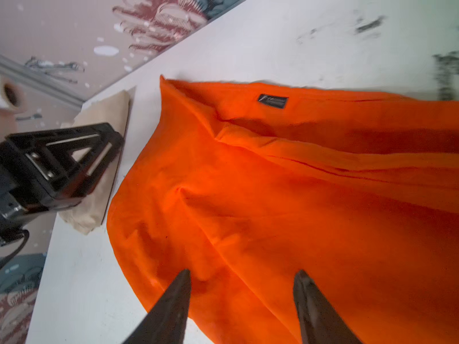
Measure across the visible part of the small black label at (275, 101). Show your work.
Actual size ≈ 3.9 cm
Opposite edges: (257, 99), (286, 103)
Apparent size = sqrt((286 - 257)^2 + (103 - 99)^2) = 29 px
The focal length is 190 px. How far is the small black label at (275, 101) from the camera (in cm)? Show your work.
Depth = focal length * actual size / apparent size = 190 * 3.9 / 29 = 25.6 cm
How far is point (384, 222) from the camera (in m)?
0.158
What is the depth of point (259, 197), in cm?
22.4
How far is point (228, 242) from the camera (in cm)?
21.3
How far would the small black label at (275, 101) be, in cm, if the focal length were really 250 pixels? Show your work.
Depth = focal length * actual size / apparent size = 250 * 3.9 / 29 = 33.6 cm
